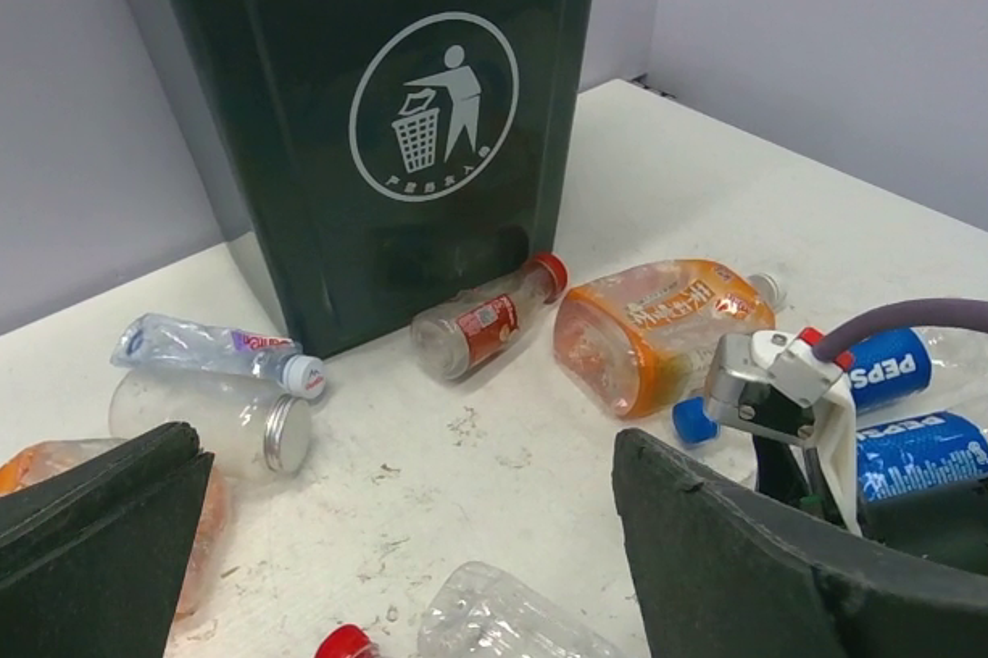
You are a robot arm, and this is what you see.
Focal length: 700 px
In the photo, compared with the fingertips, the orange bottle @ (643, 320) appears higher.
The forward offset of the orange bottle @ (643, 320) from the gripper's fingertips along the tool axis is 270 mm.
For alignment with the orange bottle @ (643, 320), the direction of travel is right.
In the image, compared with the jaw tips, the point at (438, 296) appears higher.
